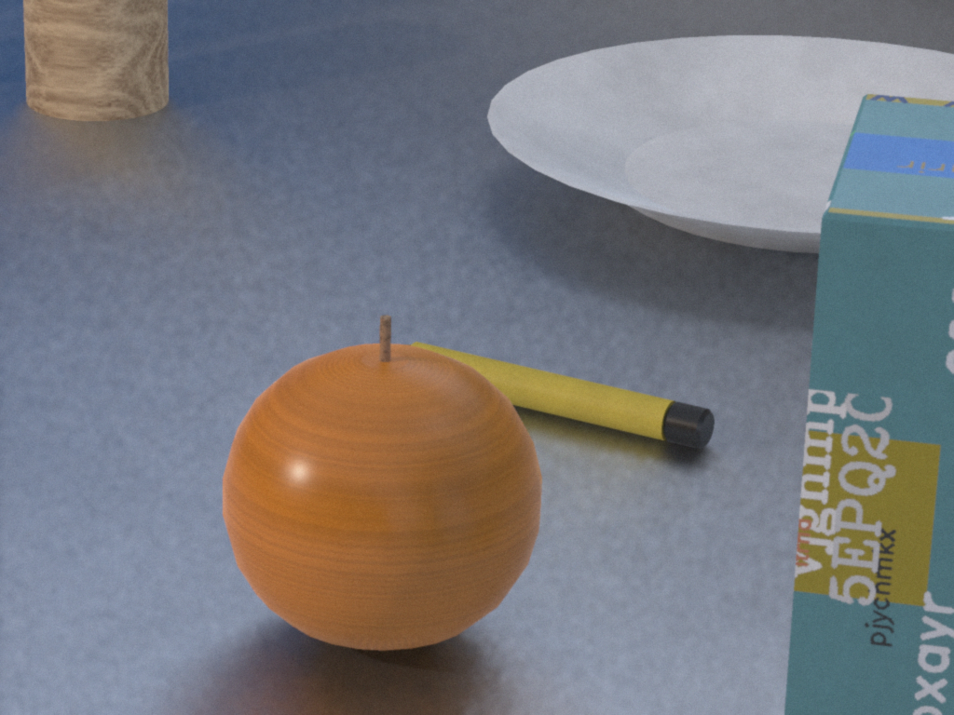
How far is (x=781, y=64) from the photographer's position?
105.0 centimetres

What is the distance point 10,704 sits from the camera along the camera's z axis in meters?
0.635

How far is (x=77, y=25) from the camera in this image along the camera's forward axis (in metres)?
1.006

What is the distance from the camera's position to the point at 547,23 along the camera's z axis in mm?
1150

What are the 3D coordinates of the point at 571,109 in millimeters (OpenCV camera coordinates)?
(32, -84, 1000)

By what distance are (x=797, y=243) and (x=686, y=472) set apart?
164 mm

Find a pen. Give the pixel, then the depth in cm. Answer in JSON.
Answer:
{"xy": [592, 400], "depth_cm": 77.9}

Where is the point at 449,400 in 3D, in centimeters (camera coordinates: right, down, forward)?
(-0.6, 0.9, 63.8)

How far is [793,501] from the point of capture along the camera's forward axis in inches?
29.24

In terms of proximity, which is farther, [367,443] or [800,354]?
[800,354]

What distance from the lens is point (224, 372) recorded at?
31.93 inches

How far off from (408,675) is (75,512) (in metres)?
0.116

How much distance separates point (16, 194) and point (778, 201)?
0.802 feet

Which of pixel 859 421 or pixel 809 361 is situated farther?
pixel 809 361

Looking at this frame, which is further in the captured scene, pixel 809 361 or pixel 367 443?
pixel 809 361

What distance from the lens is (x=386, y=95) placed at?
1056mm

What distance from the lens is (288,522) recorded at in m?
0.631

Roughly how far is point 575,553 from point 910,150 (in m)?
0.282
